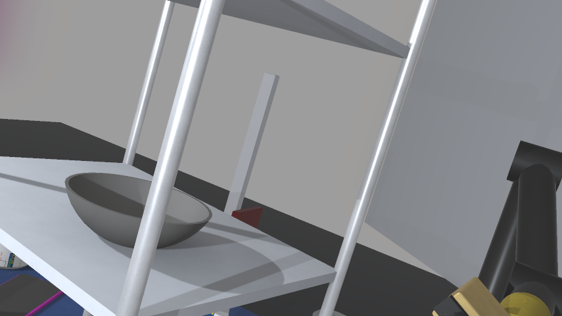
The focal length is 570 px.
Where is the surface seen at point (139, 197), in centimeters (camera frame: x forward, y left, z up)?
(56.2, 14.0, -3.9)

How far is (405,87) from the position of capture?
22.17 inches

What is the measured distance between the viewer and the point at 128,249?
1.573 ft

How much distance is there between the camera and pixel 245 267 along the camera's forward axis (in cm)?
52.1

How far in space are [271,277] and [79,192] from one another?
0.621 ft

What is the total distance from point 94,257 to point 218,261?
116 millimetres

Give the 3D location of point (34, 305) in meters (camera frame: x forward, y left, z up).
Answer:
(0.819, 0.354, -0.212)

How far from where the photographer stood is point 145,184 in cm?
56.8

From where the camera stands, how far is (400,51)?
54.3cm

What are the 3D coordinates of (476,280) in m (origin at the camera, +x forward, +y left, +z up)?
(0.501, -0.171, -0.108)

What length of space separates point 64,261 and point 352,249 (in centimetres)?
28.7

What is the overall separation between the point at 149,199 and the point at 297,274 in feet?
0.78

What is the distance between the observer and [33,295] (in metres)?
0.84

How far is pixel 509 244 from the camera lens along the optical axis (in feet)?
2.43

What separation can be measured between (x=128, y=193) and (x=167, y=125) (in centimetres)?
24.1

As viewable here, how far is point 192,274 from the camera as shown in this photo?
46.8 cm

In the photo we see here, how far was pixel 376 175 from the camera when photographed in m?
0.57

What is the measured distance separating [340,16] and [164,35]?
37.8cm

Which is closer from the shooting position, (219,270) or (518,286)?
(219,270)
